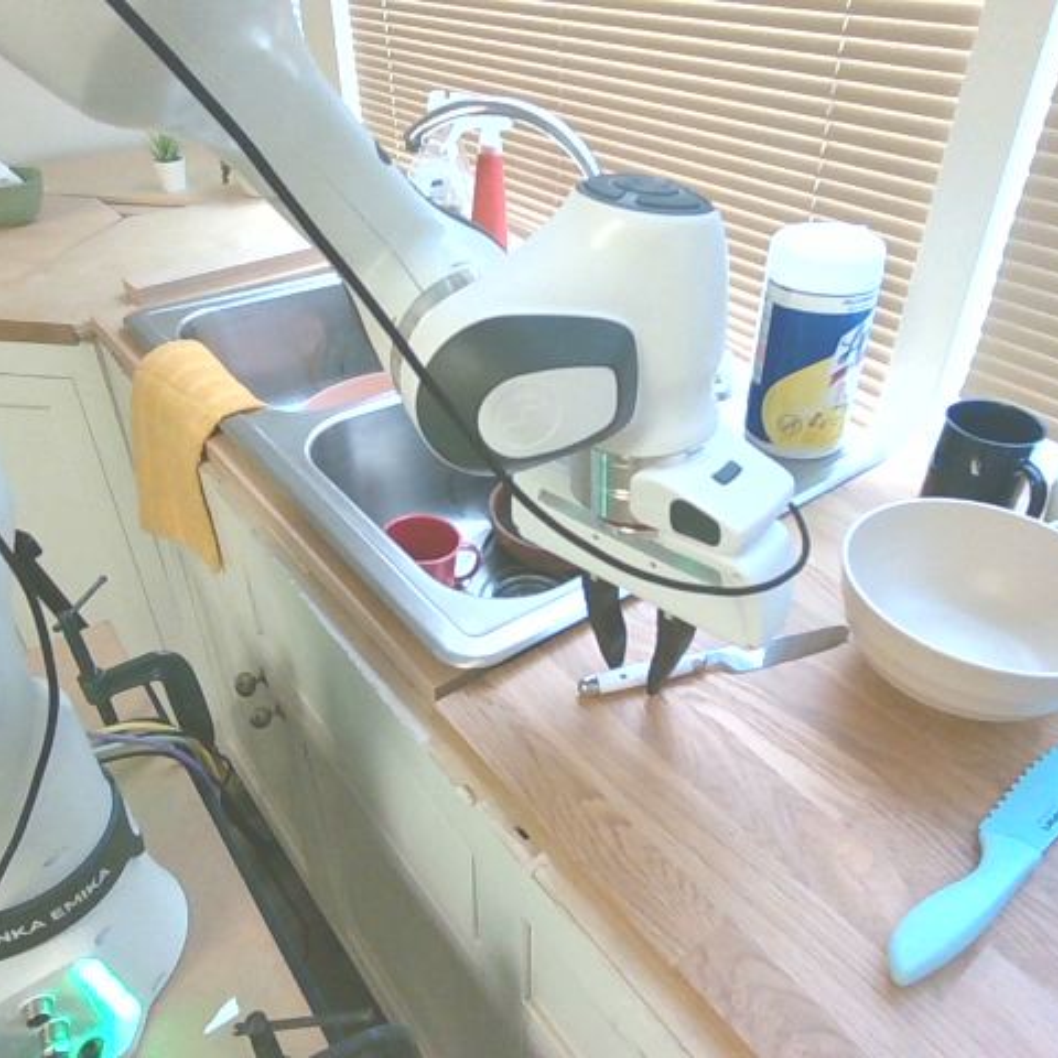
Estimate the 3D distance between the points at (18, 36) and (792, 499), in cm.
39.8
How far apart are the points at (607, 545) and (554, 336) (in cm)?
19.0
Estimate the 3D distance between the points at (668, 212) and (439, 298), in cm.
11.3
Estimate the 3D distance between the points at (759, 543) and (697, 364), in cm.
10.8
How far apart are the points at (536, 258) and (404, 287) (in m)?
0.079
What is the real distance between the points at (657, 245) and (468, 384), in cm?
10.8
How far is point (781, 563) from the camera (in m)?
0.485
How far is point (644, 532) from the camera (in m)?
0.512
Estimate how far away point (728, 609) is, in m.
0.502
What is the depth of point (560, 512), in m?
0.570
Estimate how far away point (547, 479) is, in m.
0.562
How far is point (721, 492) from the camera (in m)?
0.468
